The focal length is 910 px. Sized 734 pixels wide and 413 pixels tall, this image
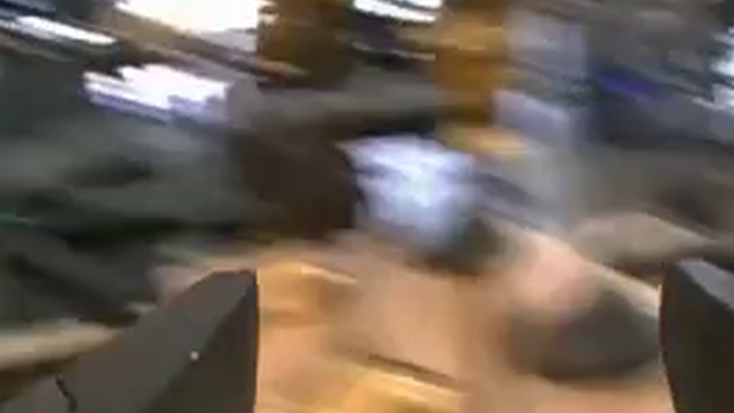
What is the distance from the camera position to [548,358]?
0.34 meters

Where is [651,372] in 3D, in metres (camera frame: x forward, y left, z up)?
(0.334, -0.105, -0.060)

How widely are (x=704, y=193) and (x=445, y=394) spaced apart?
9.145 ft

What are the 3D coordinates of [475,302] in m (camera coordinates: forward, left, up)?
(0.421, -0.050, -0.044)

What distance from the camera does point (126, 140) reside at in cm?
130.4

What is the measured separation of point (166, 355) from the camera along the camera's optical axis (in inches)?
3.14

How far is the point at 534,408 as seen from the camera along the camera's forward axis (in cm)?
31.8

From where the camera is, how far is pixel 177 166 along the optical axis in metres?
1.21

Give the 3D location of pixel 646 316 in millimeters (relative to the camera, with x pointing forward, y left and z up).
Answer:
(358, -110, -43)

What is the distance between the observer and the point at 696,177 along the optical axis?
289.6 cm

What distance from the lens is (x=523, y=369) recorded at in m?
0.34

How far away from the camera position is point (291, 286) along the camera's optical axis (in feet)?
1.49

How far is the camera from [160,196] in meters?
1.09
